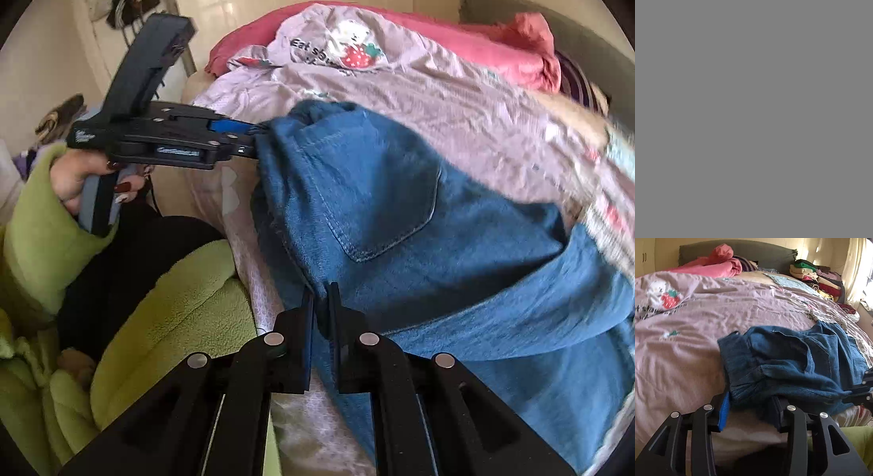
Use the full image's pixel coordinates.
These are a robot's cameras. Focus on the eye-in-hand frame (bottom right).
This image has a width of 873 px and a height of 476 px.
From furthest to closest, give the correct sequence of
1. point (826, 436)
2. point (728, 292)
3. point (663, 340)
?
1. point (728, 292)
2. point (663, 340)
3. point (826, 436)

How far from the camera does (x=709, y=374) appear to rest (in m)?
0.149

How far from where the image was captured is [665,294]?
25.0 cm

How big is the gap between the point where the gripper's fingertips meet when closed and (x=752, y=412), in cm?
3.3

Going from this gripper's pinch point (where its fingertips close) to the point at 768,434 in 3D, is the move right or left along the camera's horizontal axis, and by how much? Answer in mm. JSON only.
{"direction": "right", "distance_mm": 25}

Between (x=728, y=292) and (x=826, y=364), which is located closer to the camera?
(x=826, y=364)

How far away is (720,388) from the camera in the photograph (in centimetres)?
14.1

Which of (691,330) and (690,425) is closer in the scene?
(690,425)

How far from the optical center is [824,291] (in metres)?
1.368

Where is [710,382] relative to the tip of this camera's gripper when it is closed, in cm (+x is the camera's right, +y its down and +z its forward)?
(-5.3, -0.2, 1.3)

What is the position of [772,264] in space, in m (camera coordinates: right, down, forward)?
(0.342, -1.630, 1.456)

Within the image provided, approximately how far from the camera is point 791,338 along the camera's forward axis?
13.4 cm

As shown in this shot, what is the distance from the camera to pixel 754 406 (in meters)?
0.108

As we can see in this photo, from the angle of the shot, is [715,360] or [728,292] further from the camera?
[728,292]

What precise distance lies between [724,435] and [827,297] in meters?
2.119

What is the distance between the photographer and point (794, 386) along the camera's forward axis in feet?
0.330

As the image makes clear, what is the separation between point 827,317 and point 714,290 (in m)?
0.486

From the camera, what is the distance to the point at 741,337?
13.3 cm

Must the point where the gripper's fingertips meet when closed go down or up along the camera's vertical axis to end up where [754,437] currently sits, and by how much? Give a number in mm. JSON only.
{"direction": "down", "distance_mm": 57}

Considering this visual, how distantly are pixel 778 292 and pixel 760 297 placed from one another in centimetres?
15.6

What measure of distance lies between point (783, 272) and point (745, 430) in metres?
2.269

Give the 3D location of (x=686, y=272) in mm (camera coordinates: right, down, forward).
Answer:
(-343, -446, 378)

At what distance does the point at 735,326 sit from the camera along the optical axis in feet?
0.798

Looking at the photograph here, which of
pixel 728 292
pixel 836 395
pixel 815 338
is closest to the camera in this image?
pixel 836 395

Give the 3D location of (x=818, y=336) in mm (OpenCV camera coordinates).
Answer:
(135, -43, 207)

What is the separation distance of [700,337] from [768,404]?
0.177 meters

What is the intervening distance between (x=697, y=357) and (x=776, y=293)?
44.5cm
